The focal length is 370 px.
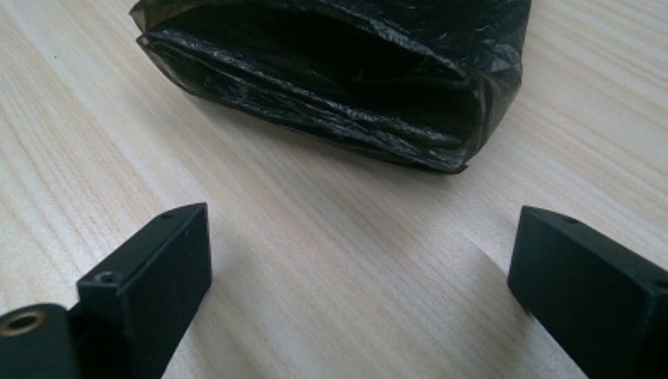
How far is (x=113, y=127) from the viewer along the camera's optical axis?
0.126 meters

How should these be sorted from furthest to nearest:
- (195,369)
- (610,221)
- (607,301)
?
(610,221), (195,369), (607,301)

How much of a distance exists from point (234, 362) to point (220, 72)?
0.267ft

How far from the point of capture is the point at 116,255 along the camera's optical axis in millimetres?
63

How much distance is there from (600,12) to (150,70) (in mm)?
189

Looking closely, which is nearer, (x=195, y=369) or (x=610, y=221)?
(x=195, y=369)

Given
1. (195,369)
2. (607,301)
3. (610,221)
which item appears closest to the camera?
(607,301)

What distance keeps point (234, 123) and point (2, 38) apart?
106mm

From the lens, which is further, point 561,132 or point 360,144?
point 561,132

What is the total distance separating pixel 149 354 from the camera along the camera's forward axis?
61 millimetres

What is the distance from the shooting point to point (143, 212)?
0.364 ft

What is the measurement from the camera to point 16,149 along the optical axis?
12.0cm

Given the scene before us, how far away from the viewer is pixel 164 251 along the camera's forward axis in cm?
6.6

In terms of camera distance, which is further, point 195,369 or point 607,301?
point 195,369

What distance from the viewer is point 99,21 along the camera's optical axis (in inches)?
5.98

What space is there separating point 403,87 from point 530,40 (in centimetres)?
9.0

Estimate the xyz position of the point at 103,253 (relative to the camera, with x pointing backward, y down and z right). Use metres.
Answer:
(-0.105, 0.019, -0.067)

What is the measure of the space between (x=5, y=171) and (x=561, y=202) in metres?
0.178

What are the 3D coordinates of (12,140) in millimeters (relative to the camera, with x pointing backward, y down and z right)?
(-122, -16, -109)

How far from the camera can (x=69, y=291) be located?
0.100 m

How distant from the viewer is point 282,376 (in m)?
0.093

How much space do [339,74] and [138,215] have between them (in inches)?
2.89

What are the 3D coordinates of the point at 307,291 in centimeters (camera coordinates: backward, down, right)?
(-10.3, 2.8, -0.7)
